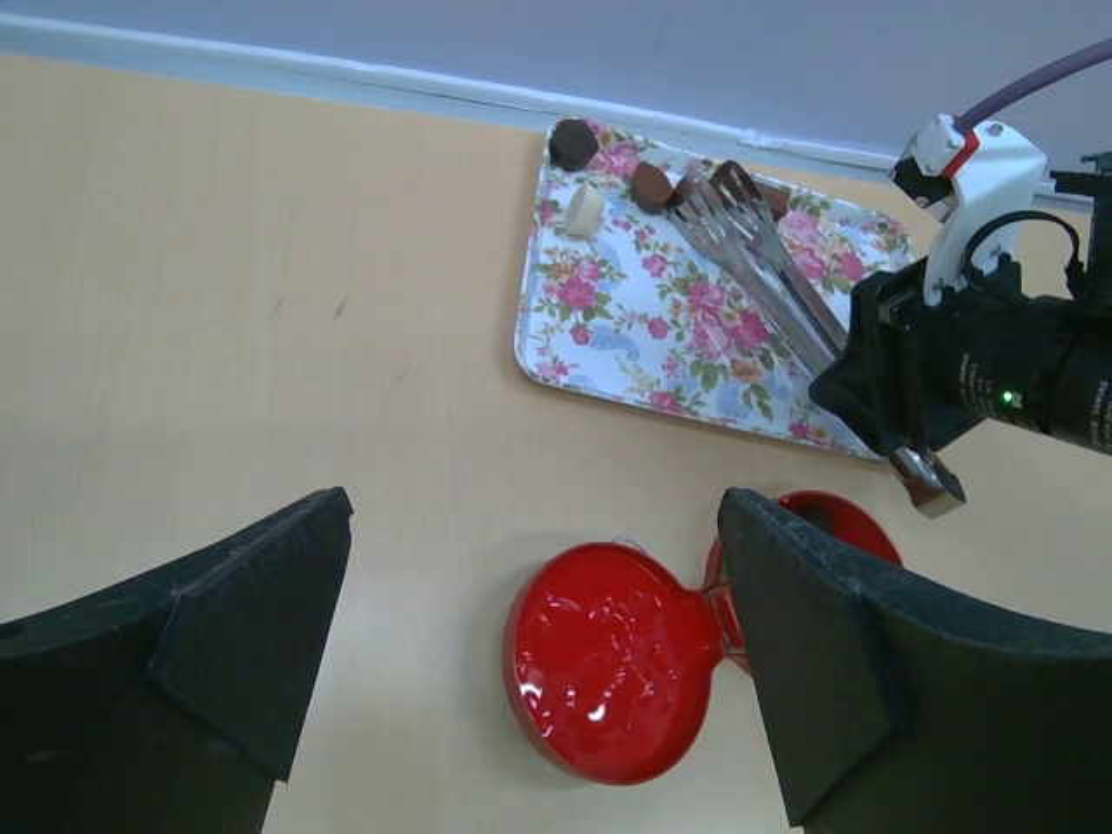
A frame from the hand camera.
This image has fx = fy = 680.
Would a computed width ratio of the brown chocolate @ x=574, y=146 over the lid @ x=612, y=647 below one be a mistake?
=> no
If you wanted to hide one of these under the other, which would go underneath, the lid @ x=612, y=647 or the brown chocolate @ x=574, y=146?
=> the brown chocolate
With y pointing up, when moving the mouse from the lid @ x=612, y=647 to the brown chocolate @ x=574, y=146, is the vertical offset positive or negative?
=> positive
